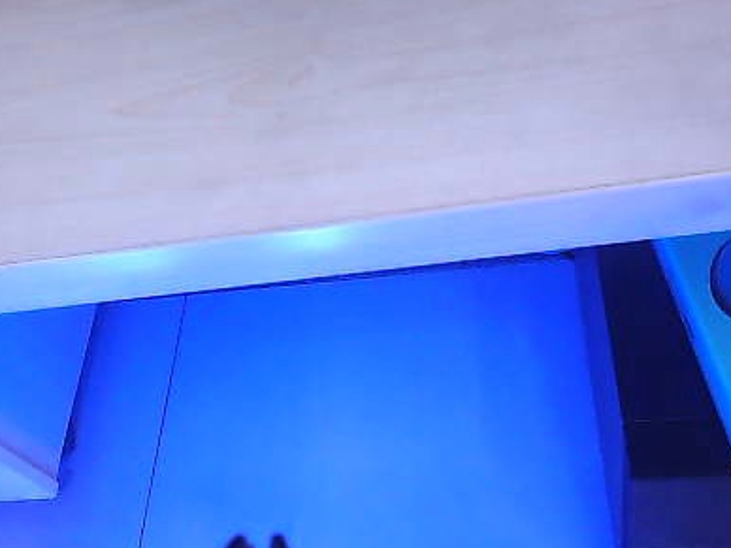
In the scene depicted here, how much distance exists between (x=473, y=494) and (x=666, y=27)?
730 mm

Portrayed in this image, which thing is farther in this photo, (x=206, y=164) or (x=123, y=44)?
(x=123, y=44)

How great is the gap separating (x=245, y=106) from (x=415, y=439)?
0.74 metres

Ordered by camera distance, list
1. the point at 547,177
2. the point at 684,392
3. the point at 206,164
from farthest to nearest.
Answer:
the point at 684,392, the point at 206,164, the point at 547,177

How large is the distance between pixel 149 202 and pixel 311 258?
0.05m

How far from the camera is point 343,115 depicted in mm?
246

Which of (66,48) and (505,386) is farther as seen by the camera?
(505,386)

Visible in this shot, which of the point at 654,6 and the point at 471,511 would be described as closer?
the point at 654,6

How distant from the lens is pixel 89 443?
1.05 meters

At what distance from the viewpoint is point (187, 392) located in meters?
1.05

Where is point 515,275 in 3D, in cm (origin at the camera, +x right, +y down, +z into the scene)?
(18.0, 0.2, 103.5)

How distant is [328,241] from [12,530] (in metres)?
0.93

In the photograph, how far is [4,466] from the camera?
0.90m

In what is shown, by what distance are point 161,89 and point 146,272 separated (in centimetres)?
6.5

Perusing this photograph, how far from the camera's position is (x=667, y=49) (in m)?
0.23

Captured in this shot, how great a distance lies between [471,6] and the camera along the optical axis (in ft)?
0.84

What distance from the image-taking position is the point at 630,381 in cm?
50.7

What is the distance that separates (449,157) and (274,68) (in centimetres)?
7.0

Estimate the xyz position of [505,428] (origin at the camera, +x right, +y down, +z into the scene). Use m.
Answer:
(0.149, 0.164, 0.932)

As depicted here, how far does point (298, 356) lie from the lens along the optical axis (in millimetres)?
1046

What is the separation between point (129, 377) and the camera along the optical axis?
108.7 cm

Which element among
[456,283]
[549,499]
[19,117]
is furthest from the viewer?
[456,283]

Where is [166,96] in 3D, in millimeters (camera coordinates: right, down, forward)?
(-63, -56, 268)
